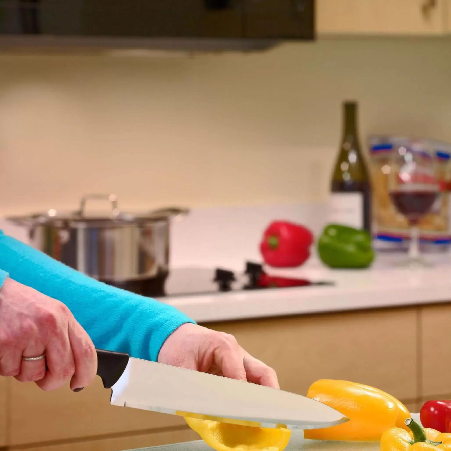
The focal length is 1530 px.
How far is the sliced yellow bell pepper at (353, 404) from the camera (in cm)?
166.3
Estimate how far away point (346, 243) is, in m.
2.776
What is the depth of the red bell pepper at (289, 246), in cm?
279.3
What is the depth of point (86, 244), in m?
2.461
